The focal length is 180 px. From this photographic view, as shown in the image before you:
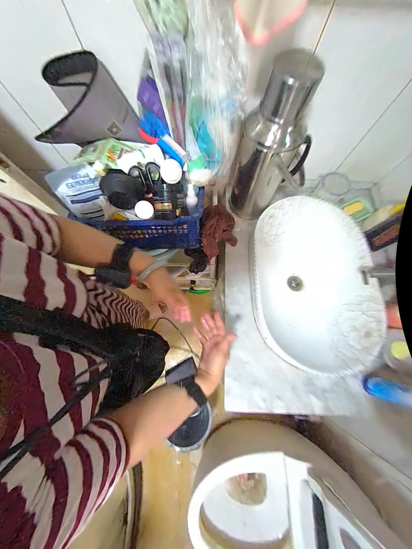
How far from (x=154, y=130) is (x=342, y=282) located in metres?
0.777

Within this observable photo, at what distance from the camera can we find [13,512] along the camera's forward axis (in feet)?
0.503

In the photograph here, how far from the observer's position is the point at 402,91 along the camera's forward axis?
44.9cm

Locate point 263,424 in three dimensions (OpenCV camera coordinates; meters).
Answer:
(0.341, 0.887, 1.058)

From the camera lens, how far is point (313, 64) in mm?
354

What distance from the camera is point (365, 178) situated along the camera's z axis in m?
0.690

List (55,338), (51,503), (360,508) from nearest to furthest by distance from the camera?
(51,503) < (55,338) < (360,508)

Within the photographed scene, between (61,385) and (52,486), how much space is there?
0.314ft

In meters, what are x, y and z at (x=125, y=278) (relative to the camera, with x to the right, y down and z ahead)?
(-0.166, 0.009, 0.371)

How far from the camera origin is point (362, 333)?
0.572m

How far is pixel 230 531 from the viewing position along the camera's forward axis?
775mm

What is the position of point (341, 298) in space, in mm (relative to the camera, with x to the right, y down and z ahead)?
(485, 84, 643)

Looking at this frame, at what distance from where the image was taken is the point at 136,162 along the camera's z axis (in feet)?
1.519

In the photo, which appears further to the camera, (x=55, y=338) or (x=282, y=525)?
(x=282, y=525)

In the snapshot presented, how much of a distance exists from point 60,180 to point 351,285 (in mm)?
925

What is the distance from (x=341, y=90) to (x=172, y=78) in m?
0.436

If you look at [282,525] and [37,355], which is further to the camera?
[282,525]

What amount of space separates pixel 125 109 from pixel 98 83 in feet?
0.209

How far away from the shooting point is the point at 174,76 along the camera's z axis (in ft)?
1.115

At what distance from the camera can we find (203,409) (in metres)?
1.100

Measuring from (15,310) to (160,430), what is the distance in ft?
1.092

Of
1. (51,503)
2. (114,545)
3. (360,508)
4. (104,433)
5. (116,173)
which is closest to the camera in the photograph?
(51,503)
